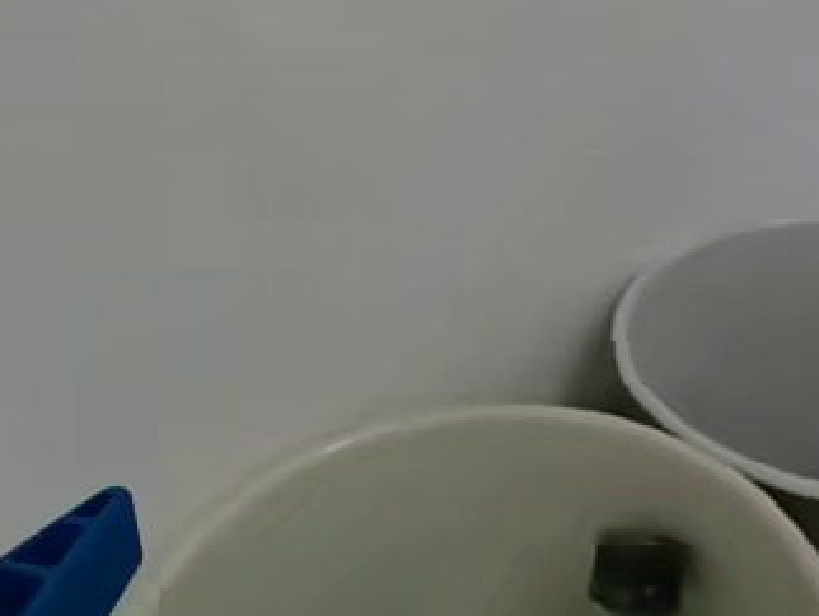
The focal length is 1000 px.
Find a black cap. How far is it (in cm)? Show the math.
Position in the image: (626, 571)
Endpoints: (593, 565), (683, 582)
Size in the image = sqrt((683 - 593)^2 + (582 - 565)^2) = 92 px
Physical size: about 3.1 cm
Depth = focal length * physical size / size in the image = 1000 * 3.1 / 92 = 33.7 cm
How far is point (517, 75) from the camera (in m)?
0.38
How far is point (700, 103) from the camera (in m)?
0.45
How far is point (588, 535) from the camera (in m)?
0.37
